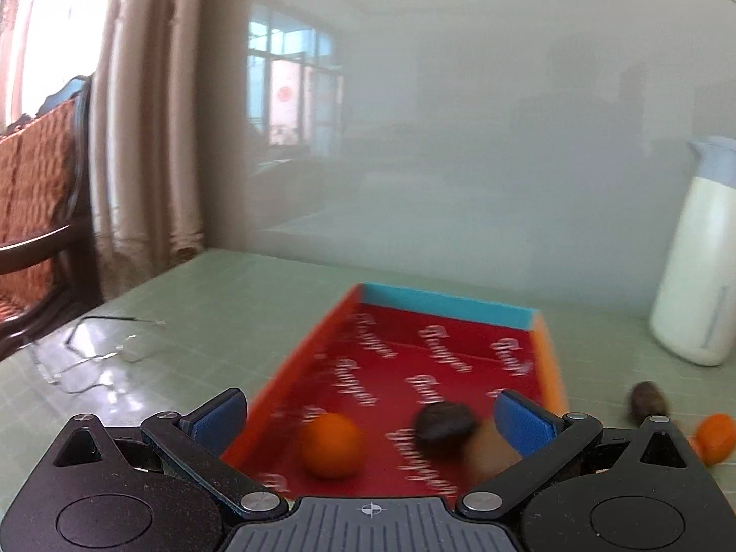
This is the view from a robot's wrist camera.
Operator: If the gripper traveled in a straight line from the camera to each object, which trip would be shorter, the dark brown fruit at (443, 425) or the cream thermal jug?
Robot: the dark brown fruit
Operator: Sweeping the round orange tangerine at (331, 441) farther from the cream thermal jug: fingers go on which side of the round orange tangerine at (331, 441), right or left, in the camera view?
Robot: right
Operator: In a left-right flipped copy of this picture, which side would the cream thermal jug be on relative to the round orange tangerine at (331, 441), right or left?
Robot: left
